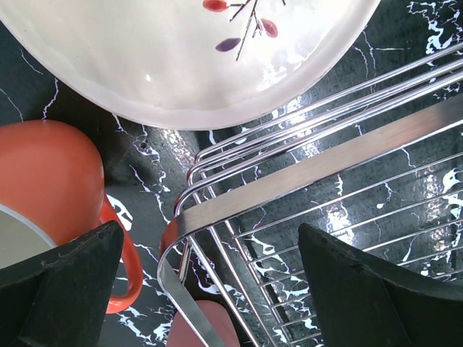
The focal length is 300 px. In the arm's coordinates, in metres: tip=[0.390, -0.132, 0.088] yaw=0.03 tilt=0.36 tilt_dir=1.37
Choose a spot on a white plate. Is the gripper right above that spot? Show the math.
White plate: pixel (144, 58)
Spot straight below the gripper: (203, 164)
Offset right in the image ≈ -0.033 m
Offset up in the image ≈ 0.071 m
Image right, in the arm's axes = (cos(yaw), sin(yaw)) = (cos(0.03), sin(0.03)) = (1.000, 0.030)
Image up, in the arm's axes = (-sin(yaw), cos(yaw)) = (-0.030, 1.000)
Move = offset right × image right + offset up × image up = -0.033 × (1.000, 0.030) + 0.071 × (-0.030, 1.000) = (-0.035, 0.070) m
New position = tip + move = (0.390, -0.132) + (-0.035, 0.070) = (0.355, -0.062) m
Length of the move = √((-0.035)² + 0.070²) = 0.078 m
Lined up (within 0.02 m)? 0.078 ≥ 0.02, so no
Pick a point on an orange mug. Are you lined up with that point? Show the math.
Orange mug: pixel (39, 167)
Spot straight below the gripper: (203, 164)
Offset right in the image ≈ -0.075 m
Offset up in the image ≈ 0.033 m
Image right, in the arm's axes = (cos(yaw), sin(yaw)) = (cos(0.03), sin(0.03)) = (1.000, 0.030)
Image up, in the arm's axes = (-sin(yaw), cos(yaw)) = (-0.030, 1.000)
Move = offset right × image right + offset up × image up = -0.075 × (1.000, 0.030) + 0.033 × (-0.030, 1.000) = (-0.076, 0.031) m
New position = tip + move = (0.390, -0.132) + (-0.076, 0.031) = (0.314, -0.101) m
Length of the move = √((-0.076)² + 0.031²) = 0.082 m
Lined up (within 0.02 m)? 0.082 ≥ 0.02, so no
